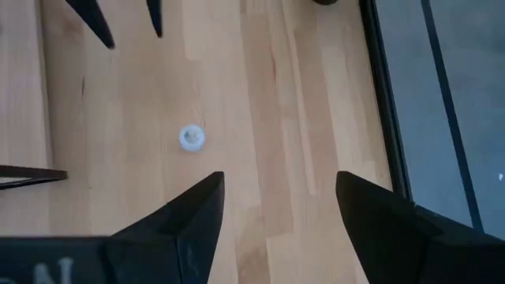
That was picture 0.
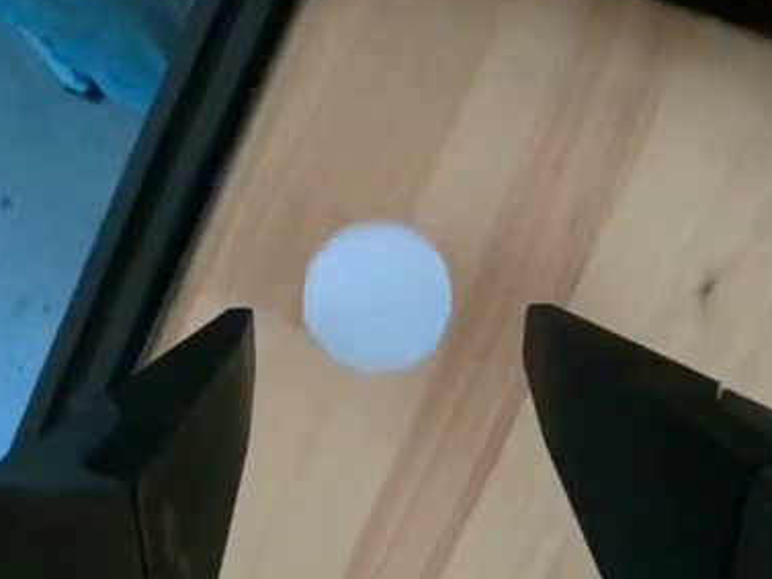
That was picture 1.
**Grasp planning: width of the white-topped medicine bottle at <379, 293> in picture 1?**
2.6 centimetres

